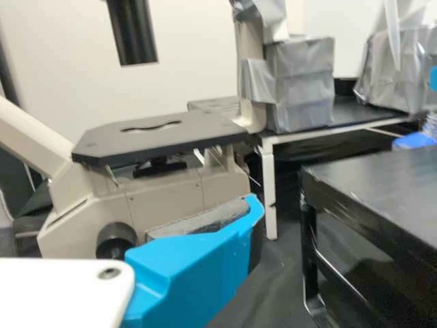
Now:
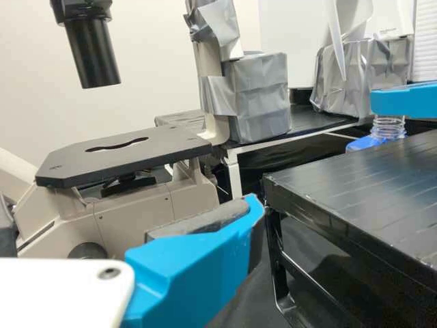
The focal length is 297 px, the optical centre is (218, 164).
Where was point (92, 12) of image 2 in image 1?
out of view
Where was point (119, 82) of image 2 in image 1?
[156, 61]
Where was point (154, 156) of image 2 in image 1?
[186, 141]
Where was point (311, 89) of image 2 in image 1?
[354, 80]
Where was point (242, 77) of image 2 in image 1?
[285, 62]
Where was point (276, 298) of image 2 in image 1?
[305, 298]
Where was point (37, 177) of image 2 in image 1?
[73, 153]
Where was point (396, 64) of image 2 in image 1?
out of view
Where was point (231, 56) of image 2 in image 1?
[275, 38]
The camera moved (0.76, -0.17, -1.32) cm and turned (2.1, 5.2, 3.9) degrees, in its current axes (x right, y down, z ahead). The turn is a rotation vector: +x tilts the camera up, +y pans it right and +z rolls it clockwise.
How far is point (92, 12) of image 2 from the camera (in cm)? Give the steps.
In image 1: out of view, so can't triangulate
Estimated depth ~ 31.7 cm
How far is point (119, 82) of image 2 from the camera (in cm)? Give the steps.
In image 1: (156, 61)
Lens distortion: small
Corrected for the turn = (156, 61) rotated by (-2.1, -5.2, -3.9) degrees = (122, 76)
Shift in y = 76 - 82 = -6 px, too small to triangulate
Estimated depth ~ 35.9 cm
